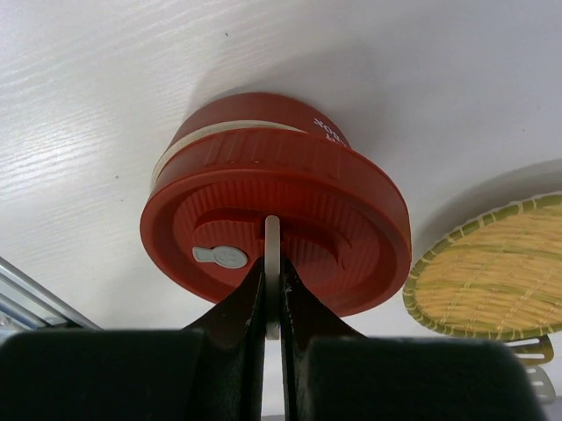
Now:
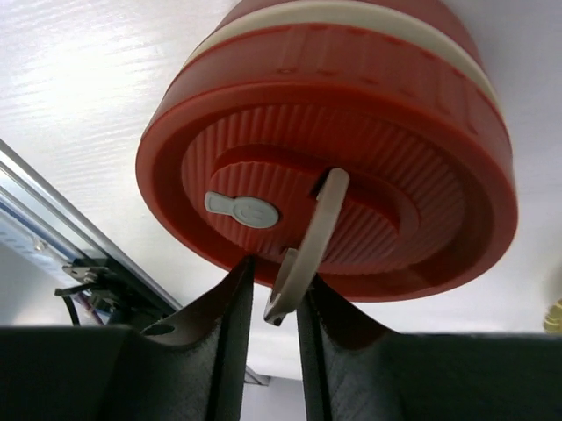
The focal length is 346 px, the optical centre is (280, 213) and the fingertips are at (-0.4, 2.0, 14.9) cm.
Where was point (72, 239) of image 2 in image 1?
[35, 310]
